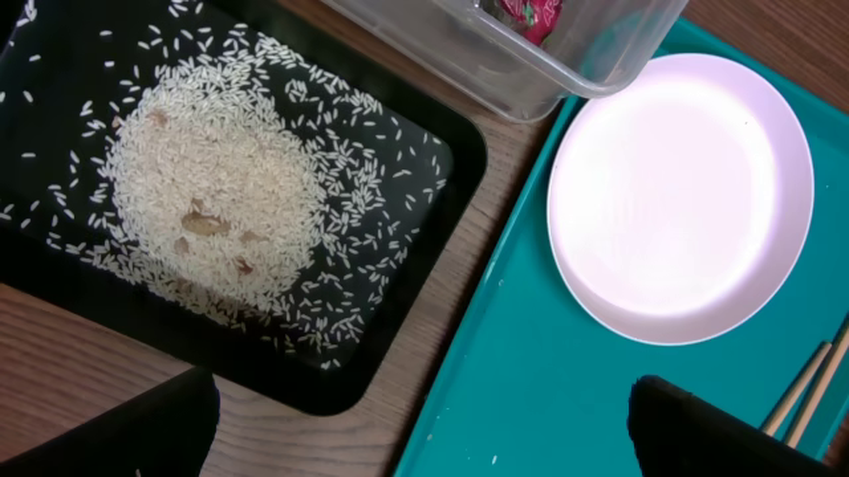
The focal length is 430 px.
left or right the black tray seen at (43,272): Left.
the teal tray seen at (523,416) left/right from fingers: Right by 2.7 inches.
sideways offset of the round white plate seen at (682,184) from fingertips: Right by 6.9 inches.
TCP to the black tray seen at (43,272) along tool axis: 5.4 inches.
